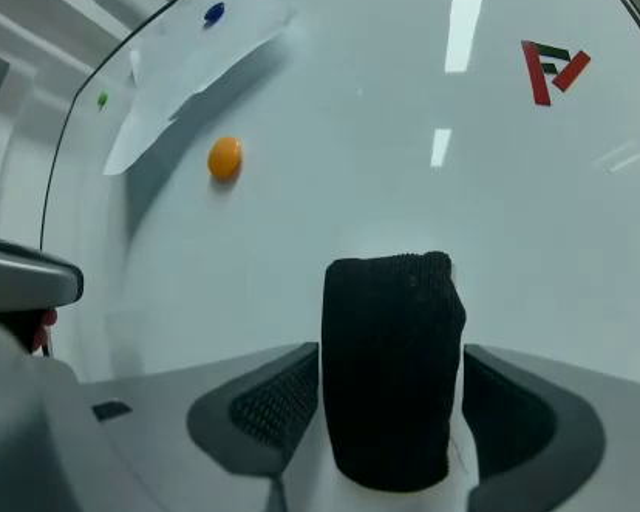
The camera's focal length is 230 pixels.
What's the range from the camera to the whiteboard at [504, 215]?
91 millimetres

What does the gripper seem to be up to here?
Possibly wiping the board

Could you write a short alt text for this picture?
A gripper's two jaws on either side of a dark, ribbed block in front of a glossy white surface.

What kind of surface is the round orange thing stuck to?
A glossy whiteboard

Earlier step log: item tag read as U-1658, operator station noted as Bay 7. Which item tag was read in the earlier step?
U-1658

